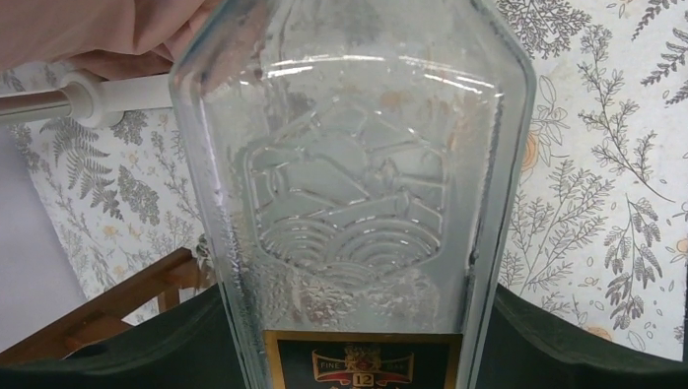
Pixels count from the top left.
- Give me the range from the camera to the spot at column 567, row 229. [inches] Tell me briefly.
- Depth: 12.2 in.
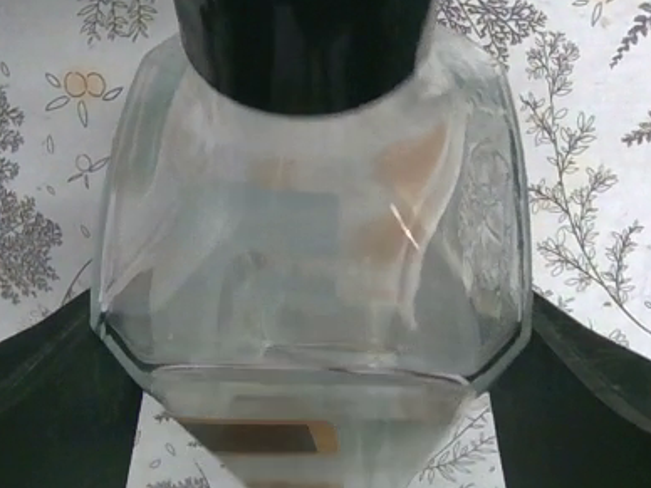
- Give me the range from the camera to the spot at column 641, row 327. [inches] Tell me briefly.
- Depth: 11.3 in.
